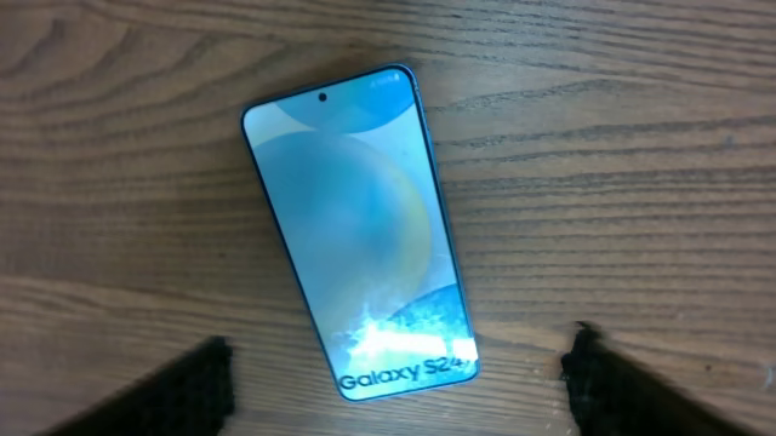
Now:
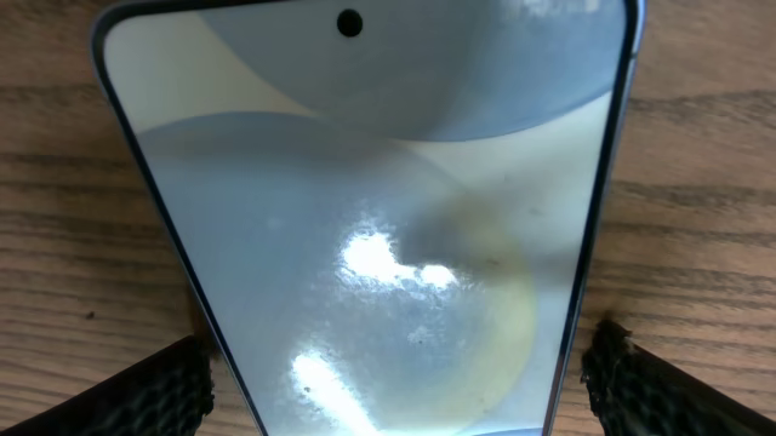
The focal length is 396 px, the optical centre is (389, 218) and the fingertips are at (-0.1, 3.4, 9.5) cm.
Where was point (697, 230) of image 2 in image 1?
[490, 158]
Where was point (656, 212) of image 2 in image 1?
[468, 152]
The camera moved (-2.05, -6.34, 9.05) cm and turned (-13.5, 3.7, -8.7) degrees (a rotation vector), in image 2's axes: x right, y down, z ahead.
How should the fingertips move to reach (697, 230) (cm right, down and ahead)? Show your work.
Match in image 1: (490, 158)
Lens distortion: small
Corrected for the turn = (490, 158) rotated by (13.5, -3.7, 8.7) degrees = (484, 75)
Shift in x = 484 − 697 = -213 px
Pixels from centre = 484 − 389 = 95 px
Depth = (focal length × move right − pixels from centre × move ahead) ÷ shift = (396 × (-2.05) − 95 × 9.05) ÷ (-213) = (-811.8 − 859.75) ÷ (-213) = -1671.55 ÷ (-213) = 7.8 cm
Right of the camera = (x − centre x) × depth ÷ focal length = (697 − 389) × 7.8 ÷ 396 = 6.1 cm
Down from the camera = (y − centre y) × depth ÷ focal length = (230 − 218) × 7.8 ÷ 396 = 0.2 cm
Offset = (right, down, depth) − fingertips = (6.1, 0.2, 7.8) − (-0.1, 3.4, 9.5) = (6.2, -3.2, -1.7) cm
Between the fingers? no
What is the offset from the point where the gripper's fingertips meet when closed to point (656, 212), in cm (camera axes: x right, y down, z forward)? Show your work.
Match in image 1: (468, 152)
Lens distortion: small
Corrected for the turn = (468, 152) rotated by (13.5, -3.7, 8.7) degrees = (463, 64)
Shift in x = 463 − 656 = -193 px
Pixels from centre = 463 − 389 = 74 px
Depth = (focal length × move right − pixels from centre × move ahead) ÷ shift = (396 × (-2.05) − 74 × 9.05) ÷ (-193) = (-811.8 − 669.7) ÷ (-193) = -1481.5 ÷ (-193) = 7.7 cm
Right of the camera = (x − centre x) × depth ÷ focal length = (656 − 389) × 7.7 ÷ 396 = 5.2 cm
Down from the camera = (y − centre y) × depth ÷ focal length = (212 − 218) × 7.7 ÷ 396 = -0.1 cm
Offset = (right, down, depth) − fingertips = (5.2, -0.1, 7.7) − (-0.1, 3.4, 9.5) = (5.3, -3.5, -1.8) cm
Between the fingers? no
